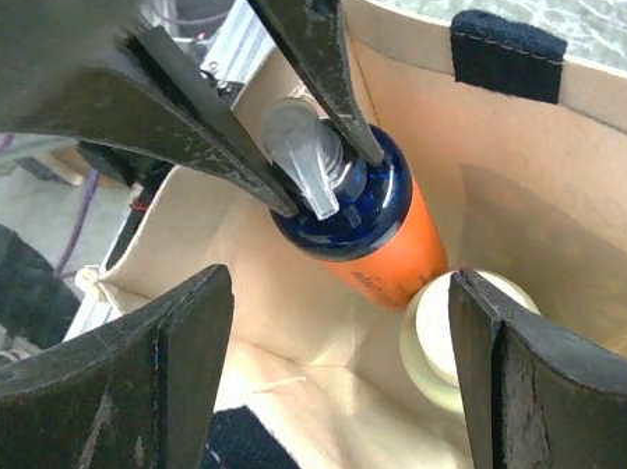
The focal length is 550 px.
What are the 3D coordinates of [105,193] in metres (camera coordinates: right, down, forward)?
(-0.190, -0.038, 0.520)

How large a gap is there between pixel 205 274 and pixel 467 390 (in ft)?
0.22

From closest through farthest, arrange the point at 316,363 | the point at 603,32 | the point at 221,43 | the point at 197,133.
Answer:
the point at 197,133, the point at 316,363, the point at 603,32, the point at 221,43

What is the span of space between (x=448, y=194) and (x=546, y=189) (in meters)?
0.08

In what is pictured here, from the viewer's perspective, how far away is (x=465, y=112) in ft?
0.69

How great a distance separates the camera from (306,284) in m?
0.29

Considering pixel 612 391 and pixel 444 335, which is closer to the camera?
pixel 612 391

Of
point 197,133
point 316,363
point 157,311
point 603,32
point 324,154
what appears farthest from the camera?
point 603,32

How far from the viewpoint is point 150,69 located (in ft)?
0.39

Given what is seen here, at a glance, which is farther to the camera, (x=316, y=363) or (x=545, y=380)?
(x=316, y=363)

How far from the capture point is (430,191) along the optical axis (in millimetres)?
320

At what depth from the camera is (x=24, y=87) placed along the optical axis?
0.08 m

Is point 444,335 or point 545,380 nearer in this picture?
point 545,380

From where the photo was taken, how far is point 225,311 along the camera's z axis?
14.3cm

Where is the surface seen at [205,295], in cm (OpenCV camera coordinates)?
(-2.4, 1.3, 12.5)

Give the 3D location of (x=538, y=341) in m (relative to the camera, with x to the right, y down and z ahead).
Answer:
(0.037, 0.018, 0.089)

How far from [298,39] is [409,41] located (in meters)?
0.08

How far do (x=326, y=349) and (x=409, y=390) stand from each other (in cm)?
6.7

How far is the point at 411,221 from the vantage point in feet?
0.68

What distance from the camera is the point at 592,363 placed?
78 mm

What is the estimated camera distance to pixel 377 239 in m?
0.19

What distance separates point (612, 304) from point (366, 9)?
209 millimetres

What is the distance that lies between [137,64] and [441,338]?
0.16 m
